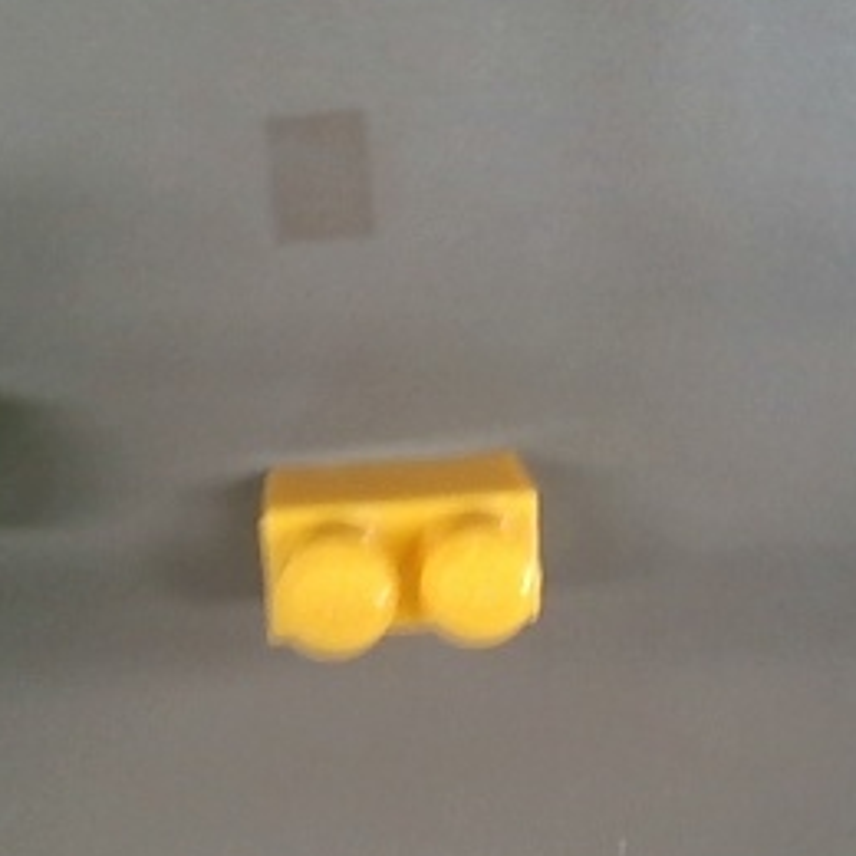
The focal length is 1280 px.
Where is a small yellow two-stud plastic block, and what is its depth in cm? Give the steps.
Position in the image: (376, 548)
Edges: (266, 567), (538, 547)
Size in the image = √((538 - 266)² + (567 - 547)²) = 273 px
True size ≈ 6.2 cm
Depth = focal length × true size / size in the image = 1280 × 6.2 / 273 = 29.1 cm
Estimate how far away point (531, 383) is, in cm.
32.9
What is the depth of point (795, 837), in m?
0.372
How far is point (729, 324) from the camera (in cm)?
33.3
